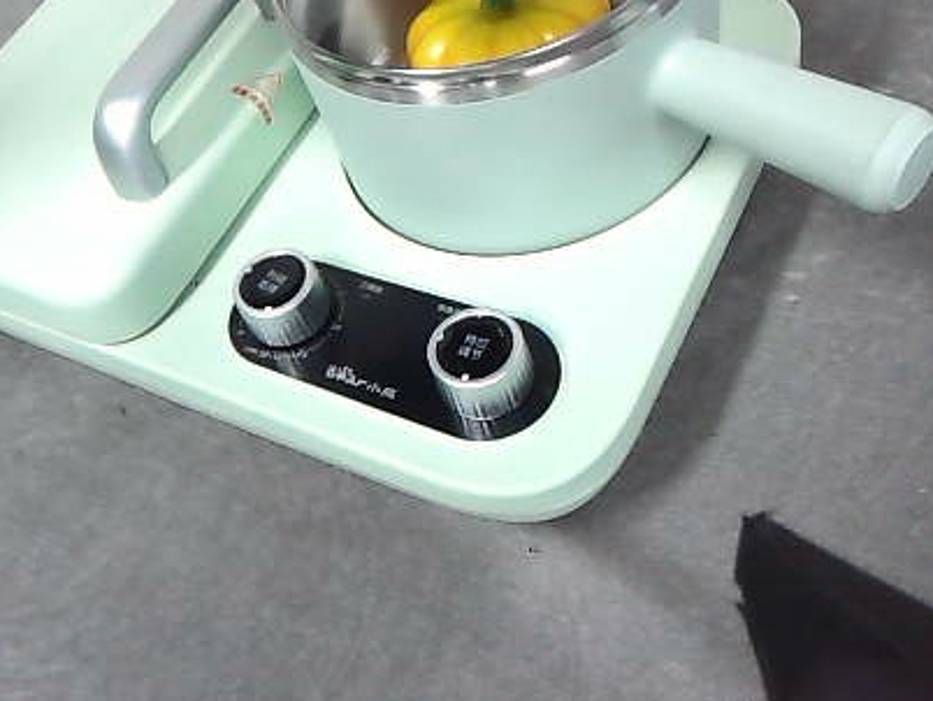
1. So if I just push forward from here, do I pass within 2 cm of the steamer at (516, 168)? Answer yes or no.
No
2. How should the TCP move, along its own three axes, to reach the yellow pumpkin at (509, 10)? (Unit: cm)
Right 6.0 cm; up 3.3 cm; forward 30.0 cm
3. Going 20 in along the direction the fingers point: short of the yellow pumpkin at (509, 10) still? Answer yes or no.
No
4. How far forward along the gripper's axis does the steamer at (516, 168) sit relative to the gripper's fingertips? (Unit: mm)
238 mm
